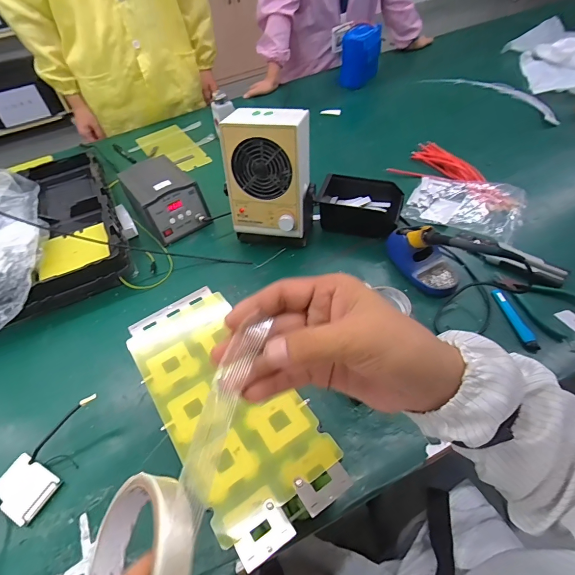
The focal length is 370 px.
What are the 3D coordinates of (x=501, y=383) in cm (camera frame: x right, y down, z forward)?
(13.9, 6.3, 24.1)

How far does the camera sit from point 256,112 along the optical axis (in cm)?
64.9

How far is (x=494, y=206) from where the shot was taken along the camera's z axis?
0.759 m

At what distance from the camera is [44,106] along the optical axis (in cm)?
222.5

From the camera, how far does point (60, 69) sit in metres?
1.047

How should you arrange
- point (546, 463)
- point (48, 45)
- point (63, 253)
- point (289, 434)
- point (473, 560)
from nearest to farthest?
point (546, 463) < point (289, 434) < point (473, 560) < point (63, 253) < point (48, 45)

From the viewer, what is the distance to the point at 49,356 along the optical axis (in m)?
0.657

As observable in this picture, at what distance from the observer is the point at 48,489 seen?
0.492 meters

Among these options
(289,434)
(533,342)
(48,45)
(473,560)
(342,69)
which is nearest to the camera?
(289,434)

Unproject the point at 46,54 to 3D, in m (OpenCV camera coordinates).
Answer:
(-0.662, -0.639, 1.018)

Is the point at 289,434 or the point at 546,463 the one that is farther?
the point at 289,434

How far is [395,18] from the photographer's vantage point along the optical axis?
1173 mm

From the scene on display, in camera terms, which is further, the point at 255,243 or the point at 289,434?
the point at 255,243

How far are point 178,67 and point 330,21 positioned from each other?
48.4cm

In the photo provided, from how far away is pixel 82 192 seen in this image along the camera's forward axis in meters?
0.892

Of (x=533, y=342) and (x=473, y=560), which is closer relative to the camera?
(x=473, y=560)

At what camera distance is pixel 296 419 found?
395 millimetres

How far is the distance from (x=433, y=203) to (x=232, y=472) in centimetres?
66.7

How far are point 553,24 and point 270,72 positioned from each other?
853 mm

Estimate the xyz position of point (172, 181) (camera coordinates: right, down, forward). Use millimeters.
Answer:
(-243, -224, 786)

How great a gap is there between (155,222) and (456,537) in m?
0.749

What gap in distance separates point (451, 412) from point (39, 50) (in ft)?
4.313

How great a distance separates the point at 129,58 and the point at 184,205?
54.9 cm
